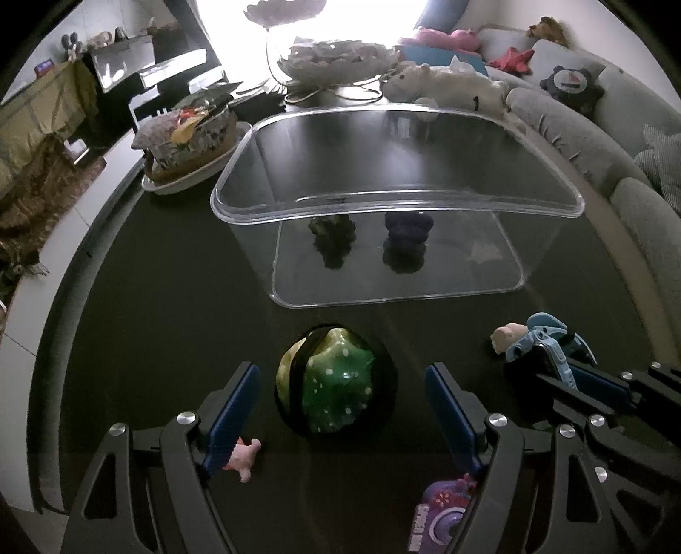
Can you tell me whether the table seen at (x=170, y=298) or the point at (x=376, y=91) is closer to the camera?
table seen at (x=170, y=298)
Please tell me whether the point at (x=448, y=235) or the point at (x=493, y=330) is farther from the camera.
point at (x=493, y=330)
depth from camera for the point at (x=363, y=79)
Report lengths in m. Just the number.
0.406
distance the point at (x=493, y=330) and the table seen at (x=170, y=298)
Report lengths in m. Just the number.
0.278
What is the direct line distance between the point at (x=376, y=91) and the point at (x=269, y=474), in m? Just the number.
0.716
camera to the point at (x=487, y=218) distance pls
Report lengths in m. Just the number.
0.118
